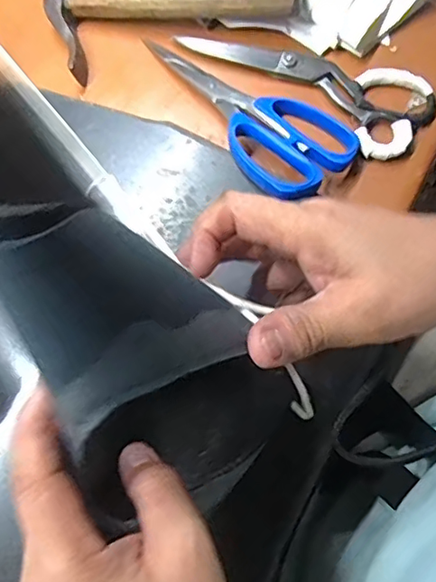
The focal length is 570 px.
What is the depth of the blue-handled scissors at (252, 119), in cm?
39.4
